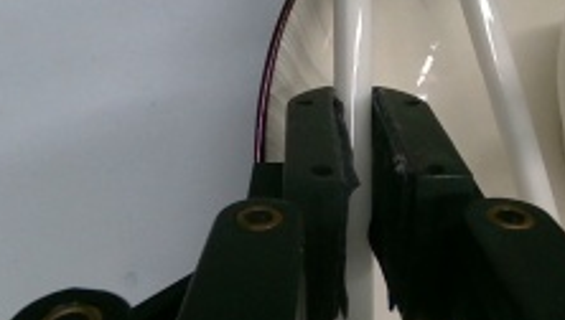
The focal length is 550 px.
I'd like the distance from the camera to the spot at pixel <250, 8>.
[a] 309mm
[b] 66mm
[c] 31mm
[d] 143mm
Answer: d
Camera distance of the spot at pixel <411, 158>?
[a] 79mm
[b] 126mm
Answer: a
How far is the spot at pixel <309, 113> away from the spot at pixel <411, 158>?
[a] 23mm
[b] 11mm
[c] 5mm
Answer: a
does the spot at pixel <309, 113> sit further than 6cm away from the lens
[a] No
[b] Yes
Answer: b
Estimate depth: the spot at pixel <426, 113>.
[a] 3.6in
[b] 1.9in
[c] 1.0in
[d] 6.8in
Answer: a
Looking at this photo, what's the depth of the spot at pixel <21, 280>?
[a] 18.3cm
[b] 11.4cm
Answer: b
